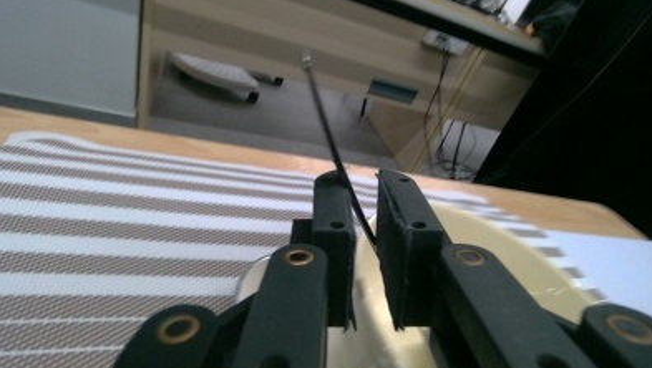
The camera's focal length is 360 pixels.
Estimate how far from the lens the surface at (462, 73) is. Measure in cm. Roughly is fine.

Close to 142 centimeters.

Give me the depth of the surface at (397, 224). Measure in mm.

That's 82 millimeters.

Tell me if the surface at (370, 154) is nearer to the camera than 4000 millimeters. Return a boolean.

true

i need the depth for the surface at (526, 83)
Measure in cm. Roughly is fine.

152 centimeters or so.

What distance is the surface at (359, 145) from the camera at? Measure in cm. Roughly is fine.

Its depth is about 178 centimeters.

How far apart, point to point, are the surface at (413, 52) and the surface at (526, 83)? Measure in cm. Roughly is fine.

58 centimeters or so.

